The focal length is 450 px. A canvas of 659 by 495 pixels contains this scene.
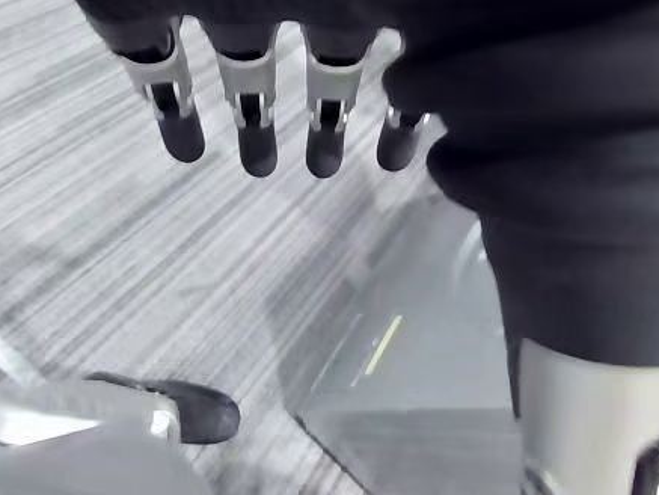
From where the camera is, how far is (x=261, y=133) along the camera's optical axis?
168 mm

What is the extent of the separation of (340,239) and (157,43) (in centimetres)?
63.3

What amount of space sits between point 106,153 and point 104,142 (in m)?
0.015

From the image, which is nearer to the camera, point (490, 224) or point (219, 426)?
point (490, 224)

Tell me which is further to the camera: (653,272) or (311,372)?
(311,372)

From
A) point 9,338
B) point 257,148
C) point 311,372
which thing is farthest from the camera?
point 311,372

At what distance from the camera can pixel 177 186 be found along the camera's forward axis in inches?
25.24

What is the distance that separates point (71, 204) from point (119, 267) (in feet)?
0.325

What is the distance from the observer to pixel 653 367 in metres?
0.073

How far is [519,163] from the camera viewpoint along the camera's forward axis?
0.061 metres

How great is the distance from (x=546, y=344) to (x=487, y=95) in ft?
0.157

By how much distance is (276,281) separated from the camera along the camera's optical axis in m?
0.666

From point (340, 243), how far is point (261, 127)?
573 mm

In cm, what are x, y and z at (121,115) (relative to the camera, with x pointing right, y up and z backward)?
(-28.8, 18.3, -63.7)

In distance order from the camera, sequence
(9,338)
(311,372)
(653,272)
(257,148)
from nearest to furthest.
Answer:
1. (653,272)
2. (257,148)
3. (9,338)
4. (311,372)

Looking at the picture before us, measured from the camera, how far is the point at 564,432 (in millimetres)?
90

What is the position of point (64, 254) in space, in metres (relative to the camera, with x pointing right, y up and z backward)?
(-0.316, -0.008, -0.558)

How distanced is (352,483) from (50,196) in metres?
0.537

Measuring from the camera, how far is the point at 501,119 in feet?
0.194

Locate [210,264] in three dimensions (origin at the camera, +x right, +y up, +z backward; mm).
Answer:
(-163, -23, -630)

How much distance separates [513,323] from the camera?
0.086m

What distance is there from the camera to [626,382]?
0.076 meters

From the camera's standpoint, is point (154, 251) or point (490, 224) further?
point (154, 251)
